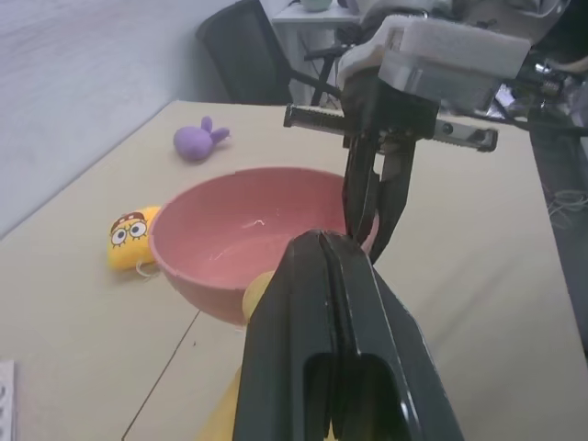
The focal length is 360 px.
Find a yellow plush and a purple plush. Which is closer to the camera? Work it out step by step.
Yellow plush: pixel (129, 242), depth: about 41.7 cm
Purple plush: pixel (197, 143), depth: about 61.9 cm
Depths: 41.7 < 61.9
Closer to the camera: yellow plush
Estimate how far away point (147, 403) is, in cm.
31.3
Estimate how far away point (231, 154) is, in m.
0.626
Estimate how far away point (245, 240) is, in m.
0.264
